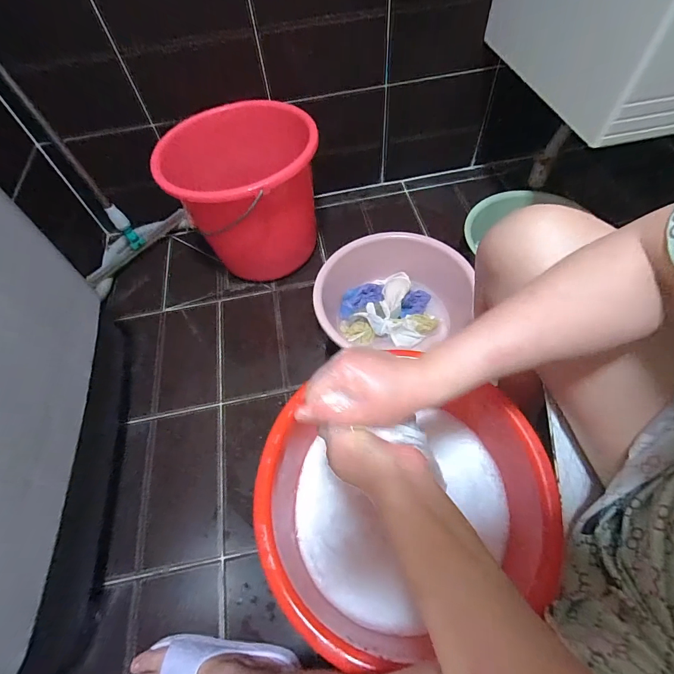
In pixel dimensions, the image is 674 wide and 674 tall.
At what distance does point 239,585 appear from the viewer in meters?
0.638

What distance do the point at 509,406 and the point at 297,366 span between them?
512mm

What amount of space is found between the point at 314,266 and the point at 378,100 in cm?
46.1

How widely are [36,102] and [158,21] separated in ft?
1.070

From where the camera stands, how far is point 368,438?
1.009 feet

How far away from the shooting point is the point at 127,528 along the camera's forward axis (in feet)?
2.322

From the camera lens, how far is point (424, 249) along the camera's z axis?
0.869 meters

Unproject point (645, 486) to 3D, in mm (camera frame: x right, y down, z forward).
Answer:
(315, 153, 371)

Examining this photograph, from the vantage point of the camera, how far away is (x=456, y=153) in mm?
1143

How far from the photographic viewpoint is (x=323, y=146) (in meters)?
1.059

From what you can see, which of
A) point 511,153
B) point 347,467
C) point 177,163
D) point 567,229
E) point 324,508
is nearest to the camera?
point 347,467

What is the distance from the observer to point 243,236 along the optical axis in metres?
0.847

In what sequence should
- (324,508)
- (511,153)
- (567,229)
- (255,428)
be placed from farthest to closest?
(511,153)
(255,428)
(324,508)
(567,229)

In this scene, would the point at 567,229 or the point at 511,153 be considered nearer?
the point at 567,229

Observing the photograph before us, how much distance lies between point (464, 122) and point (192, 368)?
40.67 inches

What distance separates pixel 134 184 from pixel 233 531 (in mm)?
980

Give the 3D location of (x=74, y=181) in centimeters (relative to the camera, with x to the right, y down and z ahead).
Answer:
(-72.4, -42.7, 99.9)

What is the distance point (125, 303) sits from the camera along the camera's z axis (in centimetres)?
112.8

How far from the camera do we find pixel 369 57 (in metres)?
0.918

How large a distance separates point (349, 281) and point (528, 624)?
77.6cm

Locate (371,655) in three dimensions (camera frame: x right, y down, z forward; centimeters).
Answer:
(3.4, 31.0, 35.2)

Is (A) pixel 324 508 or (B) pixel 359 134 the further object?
(B) pixel 359 134

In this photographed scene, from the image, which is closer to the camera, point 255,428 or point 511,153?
point 255,428
